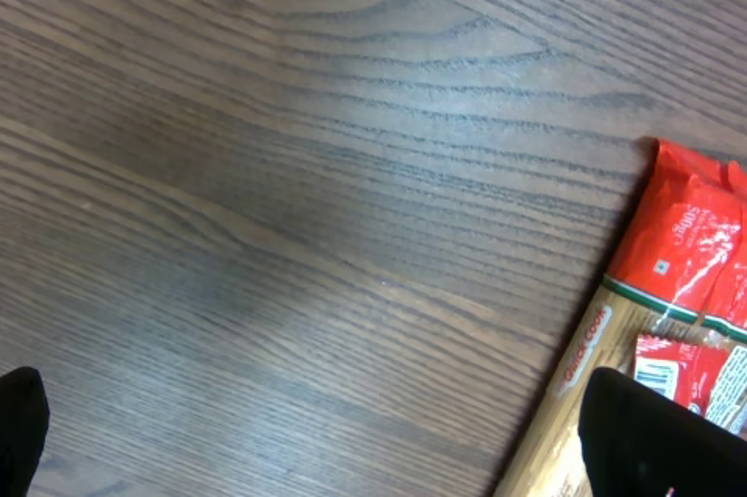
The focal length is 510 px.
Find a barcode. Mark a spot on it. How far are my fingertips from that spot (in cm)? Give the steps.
Where the fingertips would meet: pixel (301, 397), depth ≈ 9.5 cm
Barcode: pixel (655, 373), depth ≈ 21.3 cm
Forward = object depth - fingertip depth = 21.3 - 9.5 = 11.8 cm
Right of the fingertips ≈ 14.9 cm
Down from the fingertips ≈ 3.2 cm
Total distance = sqrt(forward^2 + right^2 + down^2) = sqrt(11.8^2 + 14.9^2 + 3.2^2) = 19.3 cm
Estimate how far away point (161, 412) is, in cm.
26.2
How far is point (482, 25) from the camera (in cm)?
21.9
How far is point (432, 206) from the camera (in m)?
0.238
